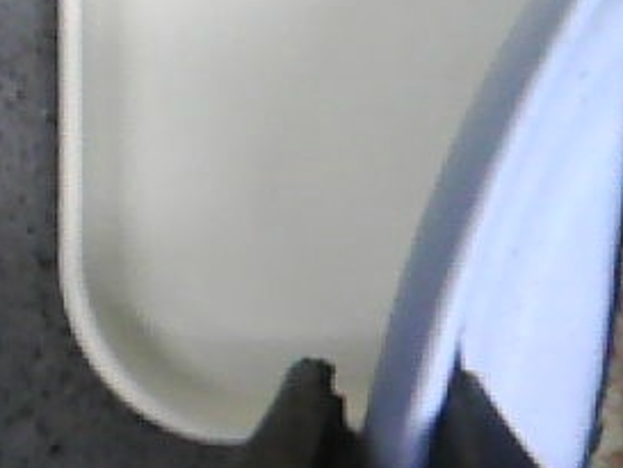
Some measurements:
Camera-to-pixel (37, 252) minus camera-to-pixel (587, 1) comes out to 4.5 inches.
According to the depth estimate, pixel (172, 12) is 9.6 inches from the camera.
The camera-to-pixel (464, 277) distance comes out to 3.9 inches.
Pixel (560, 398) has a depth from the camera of 5.7 inches.
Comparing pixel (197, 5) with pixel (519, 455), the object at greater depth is pixel (197, 5).
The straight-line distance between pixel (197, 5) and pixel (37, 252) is 2.6 inches.
